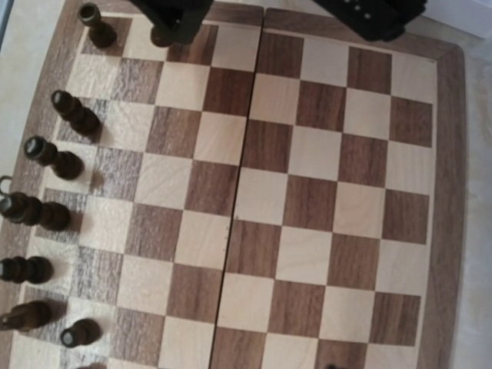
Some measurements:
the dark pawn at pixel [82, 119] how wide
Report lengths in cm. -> 1.3
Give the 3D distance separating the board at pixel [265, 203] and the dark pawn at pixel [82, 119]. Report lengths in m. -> 0.118
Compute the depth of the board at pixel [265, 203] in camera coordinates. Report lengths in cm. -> 22.6
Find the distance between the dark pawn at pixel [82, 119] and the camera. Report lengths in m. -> 0.220
